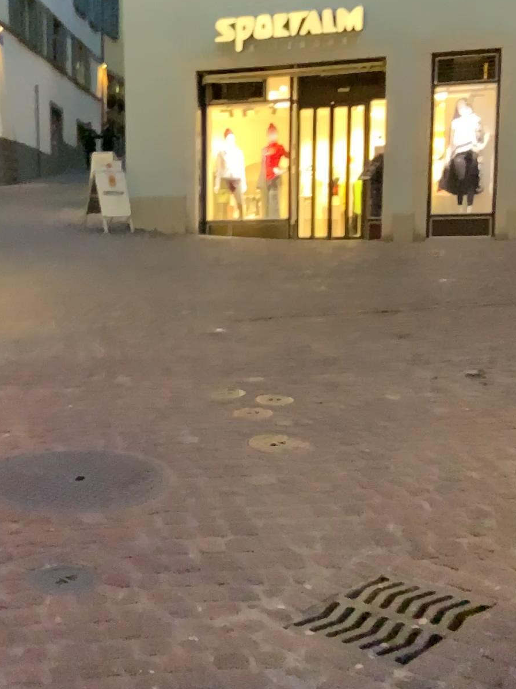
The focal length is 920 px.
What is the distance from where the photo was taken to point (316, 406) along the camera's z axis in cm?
457

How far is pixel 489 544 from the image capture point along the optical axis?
119 inches

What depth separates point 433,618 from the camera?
253 cm

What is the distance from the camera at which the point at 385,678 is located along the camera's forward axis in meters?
2.18

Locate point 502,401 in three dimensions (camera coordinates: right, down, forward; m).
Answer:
(1.24, 0.30, 4.78)

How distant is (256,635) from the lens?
7.88 ft

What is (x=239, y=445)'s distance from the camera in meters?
3.96

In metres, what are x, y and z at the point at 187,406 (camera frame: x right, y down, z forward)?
(-0.35, 0.31, 4.51)

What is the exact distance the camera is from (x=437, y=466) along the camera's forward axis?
374 cm

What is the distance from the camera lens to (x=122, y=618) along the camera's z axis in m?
2.44

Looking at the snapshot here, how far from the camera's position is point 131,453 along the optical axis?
3805 millimetres
